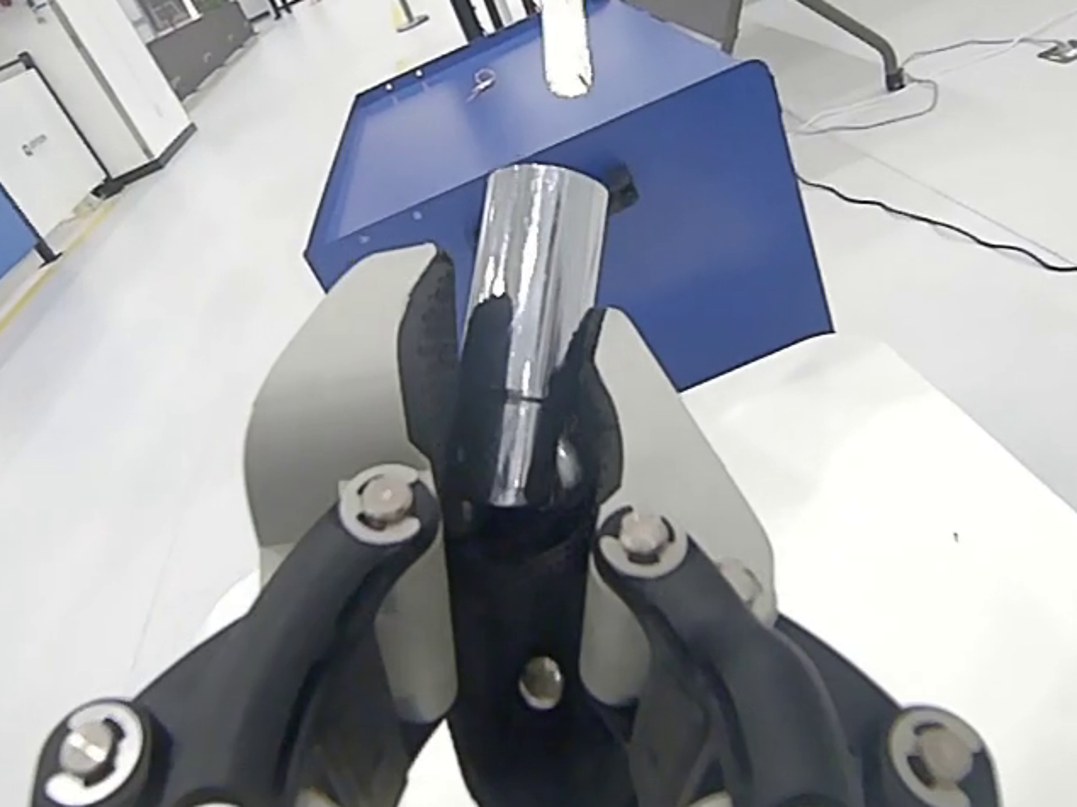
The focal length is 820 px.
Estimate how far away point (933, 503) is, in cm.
49.6
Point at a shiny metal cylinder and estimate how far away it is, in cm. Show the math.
Pixel: (535, 277)
Endpoints: (466, 326), (572, 344)
Size in the image = sqrt((572 - 466)^2 + (344 - 326)^2) = 108 px
Real size ≈ 1.5 cm
Depth = focal length * real size / size in the image = 820 * 1.5 / 108 = 11.4 cm
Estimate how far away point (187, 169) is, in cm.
582.4
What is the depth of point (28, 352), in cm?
374.0
